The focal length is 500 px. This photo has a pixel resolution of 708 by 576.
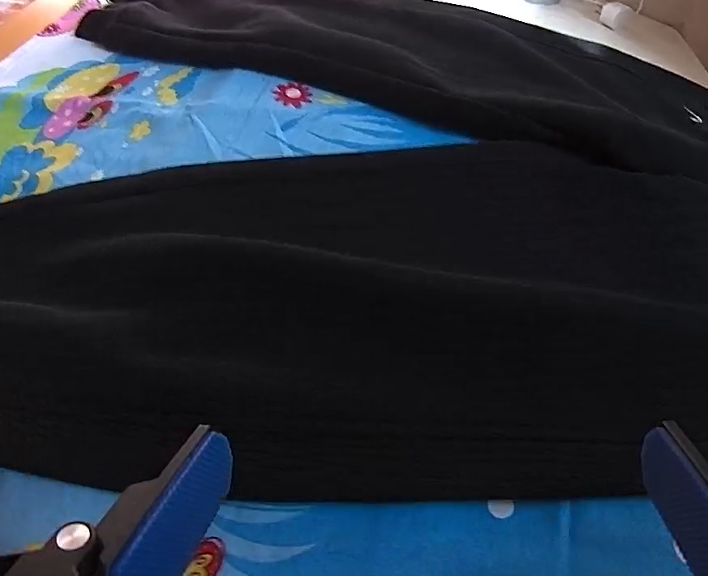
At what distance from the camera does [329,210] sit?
0.967ft

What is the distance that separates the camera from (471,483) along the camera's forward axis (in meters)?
0.212

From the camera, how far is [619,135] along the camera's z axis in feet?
1.098

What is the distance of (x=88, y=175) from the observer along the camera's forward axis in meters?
0.331

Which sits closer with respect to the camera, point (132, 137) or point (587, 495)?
point (587, 495)

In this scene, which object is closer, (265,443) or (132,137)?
(265,443)

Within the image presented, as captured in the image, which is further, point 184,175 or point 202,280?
point 184,175

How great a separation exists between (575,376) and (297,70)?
31.7cm

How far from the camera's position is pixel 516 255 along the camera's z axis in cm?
27.9

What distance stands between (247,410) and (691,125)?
0.487 m

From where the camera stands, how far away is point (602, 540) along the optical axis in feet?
0.652

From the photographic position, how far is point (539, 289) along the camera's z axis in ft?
0.860

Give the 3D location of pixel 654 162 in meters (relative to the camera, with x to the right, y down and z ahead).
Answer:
(0.231, -0.100, 0.331)

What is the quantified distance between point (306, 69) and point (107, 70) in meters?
0.211

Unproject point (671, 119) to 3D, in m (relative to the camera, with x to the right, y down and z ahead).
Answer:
(0.312, -0.173, 0.408)

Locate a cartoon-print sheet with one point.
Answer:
(360, 560)

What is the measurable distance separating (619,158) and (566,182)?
61 millimetres

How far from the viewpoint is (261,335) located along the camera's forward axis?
24.1cm
